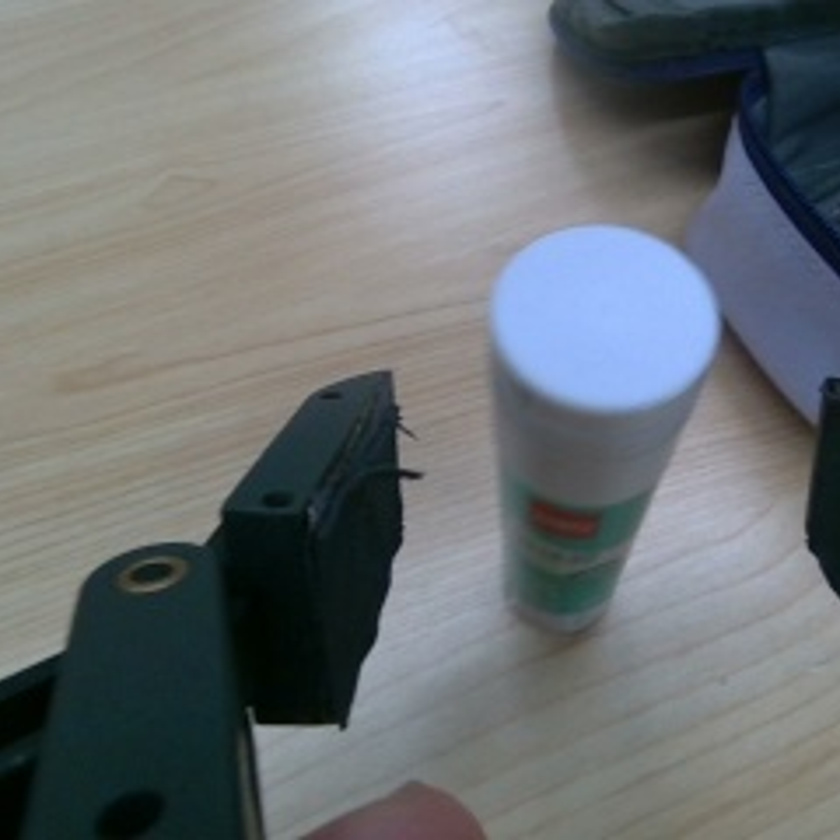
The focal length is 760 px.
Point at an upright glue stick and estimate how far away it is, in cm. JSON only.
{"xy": [596, 421], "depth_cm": 8.5}
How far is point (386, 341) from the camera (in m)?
0.196
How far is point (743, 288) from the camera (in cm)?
17.8
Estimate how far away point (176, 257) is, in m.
0.208
